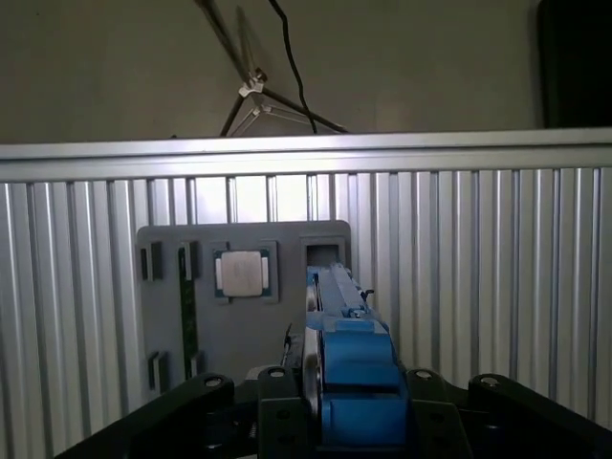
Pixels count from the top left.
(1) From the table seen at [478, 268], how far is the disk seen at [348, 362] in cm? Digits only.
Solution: 31.4
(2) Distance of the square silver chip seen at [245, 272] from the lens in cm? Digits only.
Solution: 35.0
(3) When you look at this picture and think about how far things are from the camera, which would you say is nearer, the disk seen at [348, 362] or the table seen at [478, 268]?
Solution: disk
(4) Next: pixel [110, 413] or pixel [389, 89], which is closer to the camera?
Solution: pixel [110, 413]
